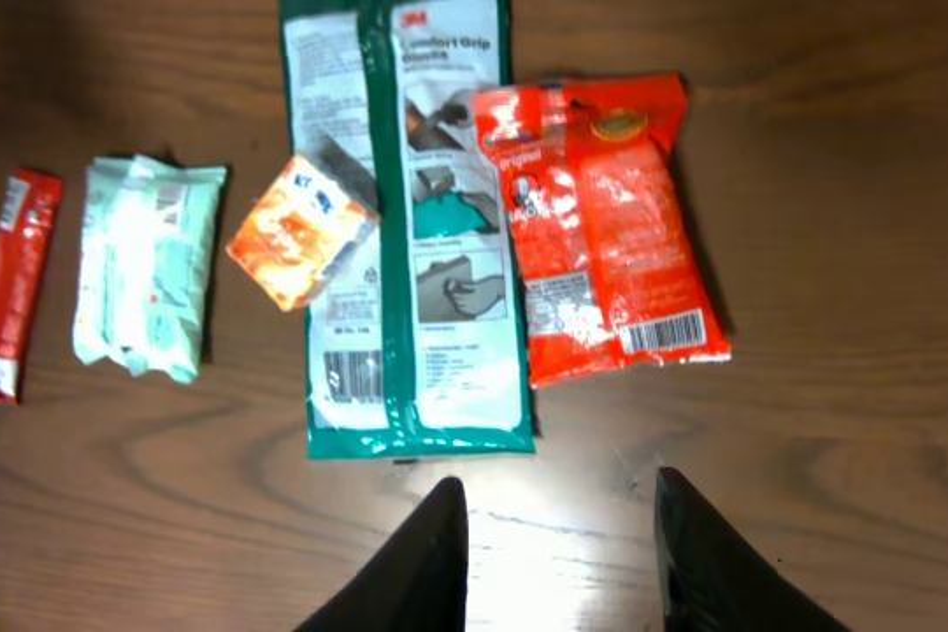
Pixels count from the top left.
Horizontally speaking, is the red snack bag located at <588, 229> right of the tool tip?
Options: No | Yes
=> Yes
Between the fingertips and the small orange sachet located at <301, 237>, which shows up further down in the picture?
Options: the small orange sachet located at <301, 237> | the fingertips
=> the fingertips
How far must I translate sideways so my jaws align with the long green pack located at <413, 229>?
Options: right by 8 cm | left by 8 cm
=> left by 8 cm
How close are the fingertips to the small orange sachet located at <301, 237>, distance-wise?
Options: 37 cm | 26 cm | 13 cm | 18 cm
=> 26 cm
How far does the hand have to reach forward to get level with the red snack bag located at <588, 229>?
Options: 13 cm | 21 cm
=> 21 cm
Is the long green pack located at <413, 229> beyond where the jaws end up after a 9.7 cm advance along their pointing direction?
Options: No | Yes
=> Yes
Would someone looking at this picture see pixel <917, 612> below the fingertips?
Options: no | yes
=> yes
